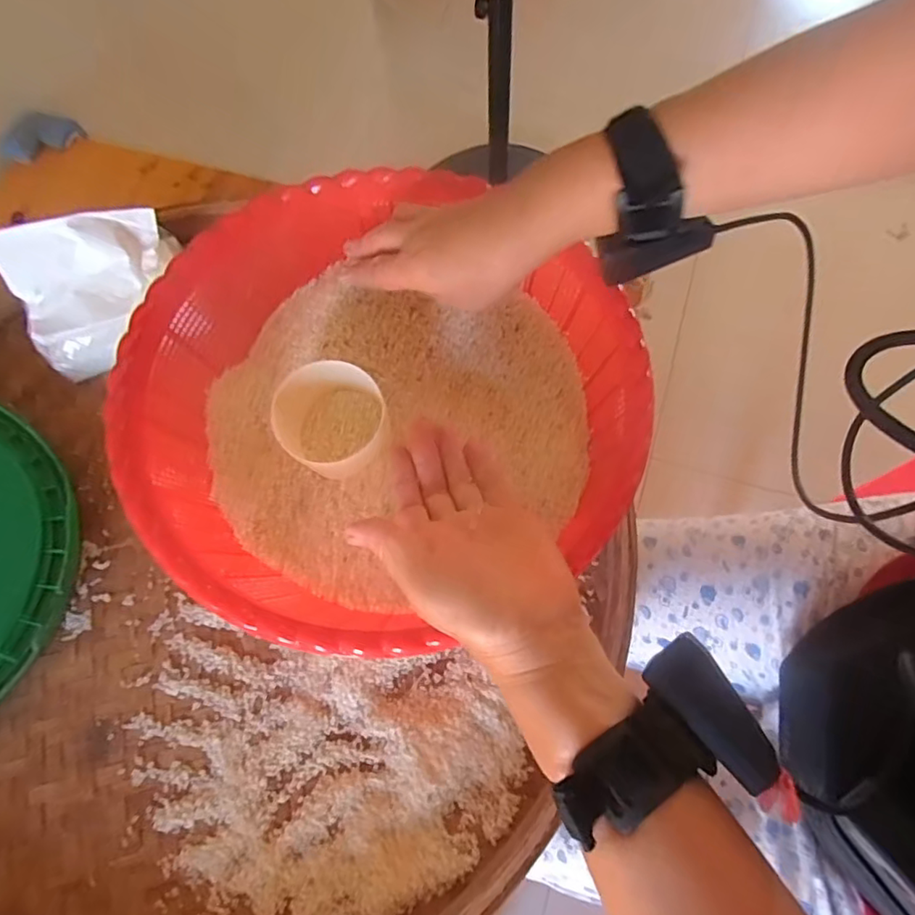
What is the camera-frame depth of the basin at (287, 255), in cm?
42.5
